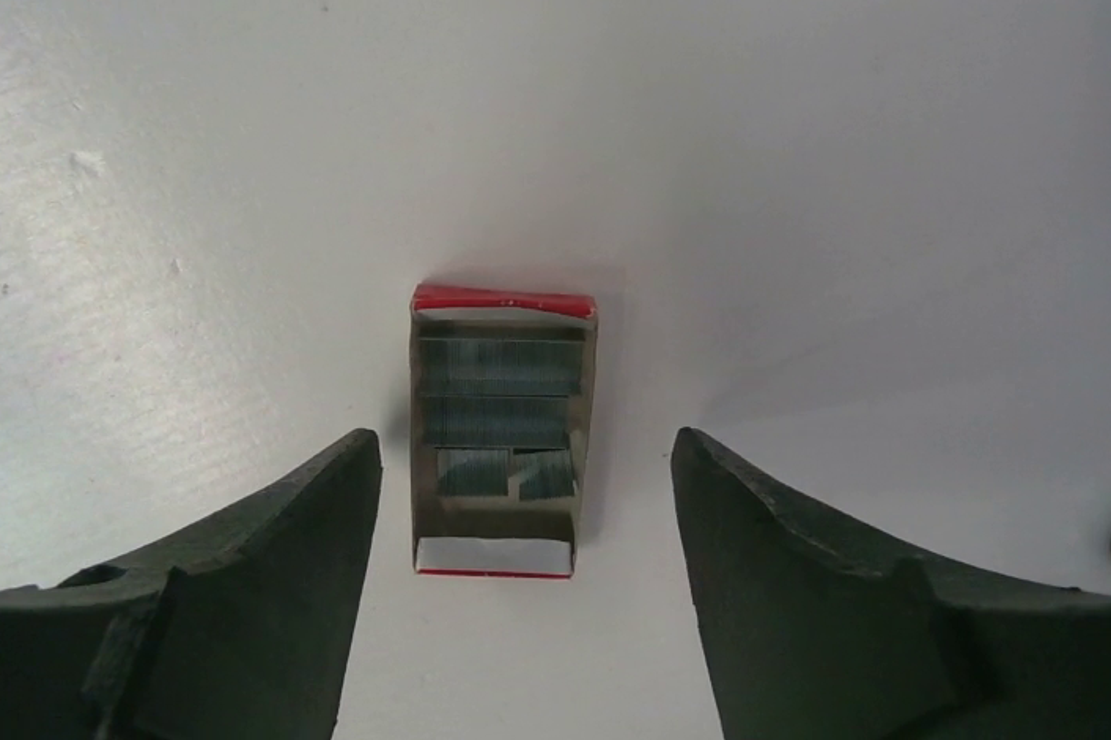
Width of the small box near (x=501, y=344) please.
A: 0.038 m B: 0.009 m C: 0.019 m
A: 0.038 m
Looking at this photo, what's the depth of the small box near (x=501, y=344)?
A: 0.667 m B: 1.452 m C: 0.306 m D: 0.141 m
D: 0.141 m
